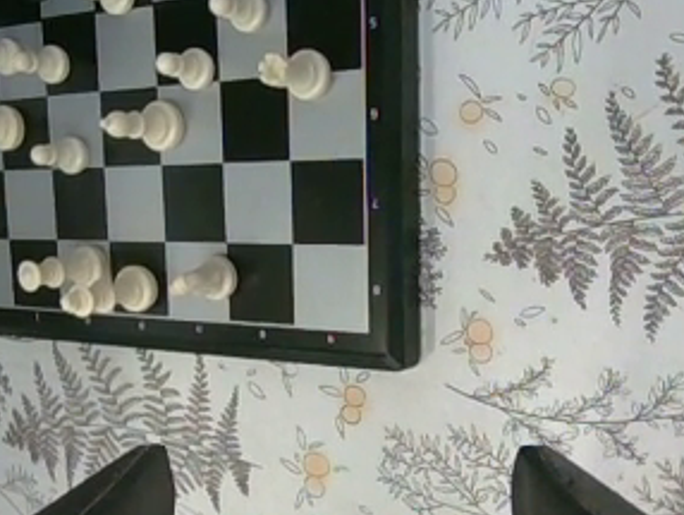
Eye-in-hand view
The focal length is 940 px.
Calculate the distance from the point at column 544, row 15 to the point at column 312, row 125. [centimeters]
9.1 cm
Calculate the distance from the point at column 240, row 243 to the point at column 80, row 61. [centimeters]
11.1 cm
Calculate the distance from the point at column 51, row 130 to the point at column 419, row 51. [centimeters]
17.4 cm
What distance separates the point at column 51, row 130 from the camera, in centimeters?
42.3 cm
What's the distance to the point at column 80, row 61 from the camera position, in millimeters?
411 mm
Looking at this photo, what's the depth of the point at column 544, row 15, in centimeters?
32.8 cm
